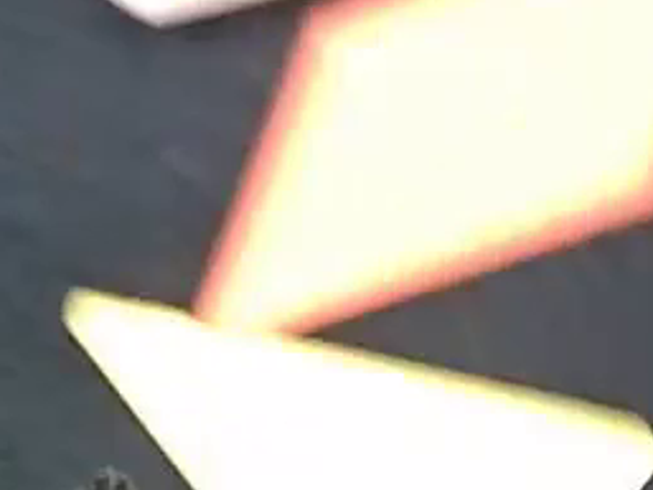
Estimate the distance between the camera and the spot at pixel column 184, row 8.

around 11.7 centimeters

Tell me how far it is between the spot at pixel column 125, row 417 and the spot at pixel column 456, row 364.

around 4.0 centimeters

What's the depth to the spot at pixel column 379, row 410?

around 13.9 centimeters

What's the camera depth reading for the spot at pixel column 125, row 417?

around 13.7 centimeters

How far away from the viewer does the spot at pixel column 278, row 410 sit?

around 13.8 centimeters

